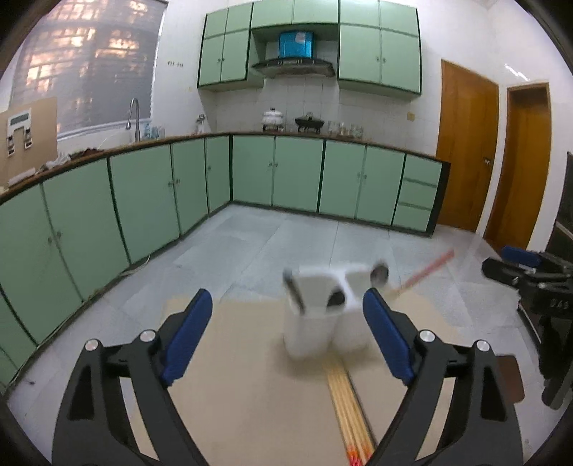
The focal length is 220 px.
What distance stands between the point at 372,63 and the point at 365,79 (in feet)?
0.627

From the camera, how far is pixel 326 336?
0.271 m

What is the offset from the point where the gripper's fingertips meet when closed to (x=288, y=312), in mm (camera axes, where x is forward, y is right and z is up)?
(135, 1, -62)

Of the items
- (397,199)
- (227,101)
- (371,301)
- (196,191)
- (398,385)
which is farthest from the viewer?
(227,101)

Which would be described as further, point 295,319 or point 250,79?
point 250,79

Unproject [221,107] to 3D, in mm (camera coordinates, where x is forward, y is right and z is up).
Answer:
(2427, -867, 1668)

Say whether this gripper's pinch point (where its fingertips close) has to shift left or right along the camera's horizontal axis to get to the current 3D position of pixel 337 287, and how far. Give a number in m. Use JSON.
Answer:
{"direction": "right", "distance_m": 0.064}

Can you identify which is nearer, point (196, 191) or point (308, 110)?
point (196, 191)

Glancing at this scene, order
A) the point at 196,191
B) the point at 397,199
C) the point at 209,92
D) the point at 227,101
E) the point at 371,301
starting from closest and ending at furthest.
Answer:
the point at 371,301 < the point at 196,191 < the point at 397,199 < the point at 209,92 < the point at 227,101

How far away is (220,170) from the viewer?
2002 mm

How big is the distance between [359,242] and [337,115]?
4.690 ft

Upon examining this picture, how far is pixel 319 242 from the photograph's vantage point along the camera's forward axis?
1.702 metres

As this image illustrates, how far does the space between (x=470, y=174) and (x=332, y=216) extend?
184.6 cm

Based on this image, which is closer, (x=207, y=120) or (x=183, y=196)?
(x=183, y=196)

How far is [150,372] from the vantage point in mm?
53

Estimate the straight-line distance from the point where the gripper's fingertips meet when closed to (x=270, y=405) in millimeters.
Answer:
214

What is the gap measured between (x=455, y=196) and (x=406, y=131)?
0.990m

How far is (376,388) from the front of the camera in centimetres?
24.6

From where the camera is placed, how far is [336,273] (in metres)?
0.296

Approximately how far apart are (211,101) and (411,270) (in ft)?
9.286

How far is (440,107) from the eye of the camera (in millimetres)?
1698

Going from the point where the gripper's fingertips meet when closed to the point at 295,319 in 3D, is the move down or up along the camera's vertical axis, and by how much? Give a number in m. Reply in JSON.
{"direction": "down", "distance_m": 0.064}

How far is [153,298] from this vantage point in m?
1.005

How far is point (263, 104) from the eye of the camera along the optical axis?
2.296 meters

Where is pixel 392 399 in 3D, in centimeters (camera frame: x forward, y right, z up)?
(22.4, 15.1, -23.8)

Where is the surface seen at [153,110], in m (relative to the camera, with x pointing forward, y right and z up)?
(1.506, -1.246, 1.148)

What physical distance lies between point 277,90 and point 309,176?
1.212 meters
